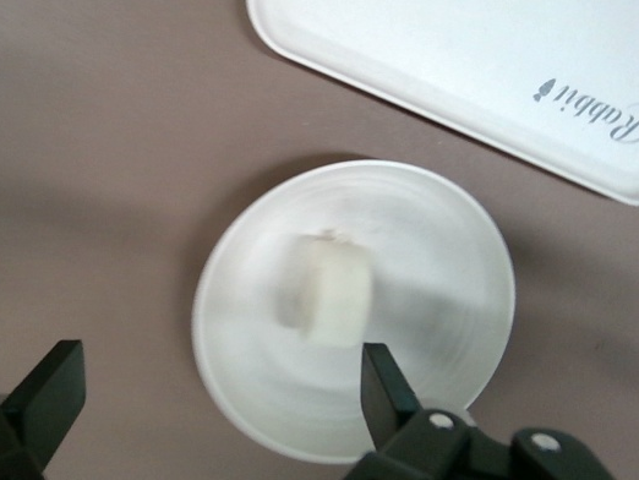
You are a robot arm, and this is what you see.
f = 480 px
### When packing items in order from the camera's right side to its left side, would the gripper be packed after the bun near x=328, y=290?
yes

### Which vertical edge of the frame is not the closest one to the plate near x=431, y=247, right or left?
left

